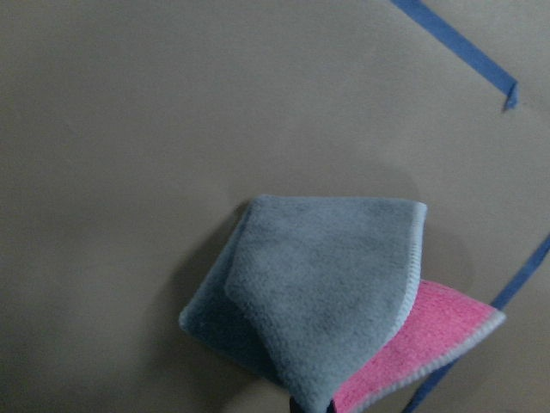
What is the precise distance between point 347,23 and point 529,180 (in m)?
0.149

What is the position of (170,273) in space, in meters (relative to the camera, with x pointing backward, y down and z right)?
(-0.252, 0.043, -0.067)

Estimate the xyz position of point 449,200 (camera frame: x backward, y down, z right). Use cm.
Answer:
(-24.9, -0.3, 10.8)

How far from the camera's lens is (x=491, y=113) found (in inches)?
9.34

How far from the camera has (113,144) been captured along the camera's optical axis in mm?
231

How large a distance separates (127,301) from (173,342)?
4.0 cm

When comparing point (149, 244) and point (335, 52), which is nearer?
point (335, 52)

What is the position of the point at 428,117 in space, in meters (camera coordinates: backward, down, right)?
(-0.236, -0.052, 0.090)

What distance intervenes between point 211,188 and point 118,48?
0.093 metres

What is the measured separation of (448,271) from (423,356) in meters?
0.074

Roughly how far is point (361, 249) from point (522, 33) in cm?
15.9

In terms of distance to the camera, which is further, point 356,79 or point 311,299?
point 356,79

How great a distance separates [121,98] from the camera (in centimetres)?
22.6

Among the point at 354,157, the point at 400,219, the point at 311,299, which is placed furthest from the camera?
the point at 354,157

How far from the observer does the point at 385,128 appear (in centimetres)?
23.6

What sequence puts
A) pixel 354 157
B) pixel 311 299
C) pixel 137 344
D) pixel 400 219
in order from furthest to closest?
pixel 137 344, pixel 354 157, pixel 400 219, pixel 311 299

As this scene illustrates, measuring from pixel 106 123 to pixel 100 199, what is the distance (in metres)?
0.045

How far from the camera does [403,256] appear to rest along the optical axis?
0.195 m

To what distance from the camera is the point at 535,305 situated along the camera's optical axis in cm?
26.9

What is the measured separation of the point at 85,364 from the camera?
0.264m

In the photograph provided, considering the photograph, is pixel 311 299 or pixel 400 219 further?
pixel 400 219

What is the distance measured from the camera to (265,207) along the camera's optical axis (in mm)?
234

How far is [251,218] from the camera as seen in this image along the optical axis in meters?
0.229
